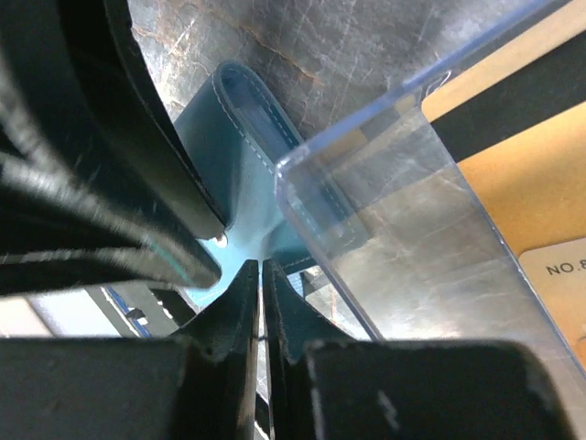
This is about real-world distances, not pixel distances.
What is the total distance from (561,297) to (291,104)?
0.316ft

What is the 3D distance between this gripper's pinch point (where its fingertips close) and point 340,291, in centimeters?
3.2

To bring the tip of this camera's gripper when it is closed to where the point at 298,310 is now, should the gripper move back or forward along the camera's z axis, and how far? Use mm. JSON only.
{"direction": "back", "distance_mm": 56}

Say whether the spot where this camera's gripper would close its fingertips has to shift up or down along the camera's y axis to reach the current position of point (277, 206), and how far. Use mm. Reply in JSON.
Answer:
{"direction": "up", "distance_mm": 22}

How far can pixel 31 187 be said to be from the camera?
0.088 meters

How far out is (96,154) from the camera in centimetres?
8.1

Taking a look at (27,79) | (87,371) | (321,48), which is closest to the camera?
(87,371)

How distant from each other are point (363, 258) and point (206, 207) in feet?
0.198

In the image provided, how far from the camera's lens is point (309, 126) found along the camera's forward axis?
0.435 ft

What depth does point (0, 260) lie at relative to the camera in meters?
0.095

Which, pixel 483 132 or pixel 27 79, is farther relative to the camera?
pixel 483 132

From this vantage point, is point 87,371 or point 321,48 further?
point 321,48

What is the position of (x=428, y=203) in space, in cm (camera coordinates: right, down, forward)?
(4.1, -0.5, 12.2)

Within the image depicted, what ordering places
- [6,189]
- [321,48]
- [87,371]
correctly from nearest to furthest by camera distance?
[87,371]
[6,189]
[321,48]

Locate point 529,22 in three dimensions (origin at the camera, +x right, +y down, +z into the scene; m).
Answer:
(0.051, -0.042, 0.088)

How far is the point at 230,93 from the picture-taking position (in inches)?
5.15

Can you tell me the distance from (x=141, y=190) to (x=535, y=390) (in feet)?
0.301

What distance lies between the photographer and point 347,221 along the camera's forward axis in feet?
0.463

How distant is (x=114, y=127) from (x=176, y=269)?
4.8 centimetres

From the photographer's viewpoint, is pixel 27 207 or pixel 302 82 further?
pixel 302 82

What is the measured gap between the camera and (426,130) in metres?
0.112

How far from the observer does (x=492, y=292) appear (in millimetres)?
125

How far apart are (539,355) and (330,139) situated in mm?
93

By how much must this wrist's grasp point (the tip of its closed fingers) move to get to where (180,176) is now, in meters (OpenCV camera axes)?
(-0.025, -0.032, -0.020)

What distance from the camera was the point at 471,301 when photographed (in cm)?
13.0

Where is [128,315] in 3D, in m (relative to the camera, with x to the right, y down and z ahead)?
(-0.134, 0.078, 0.313)

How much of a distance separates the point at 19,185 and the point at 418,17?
4.11 inches
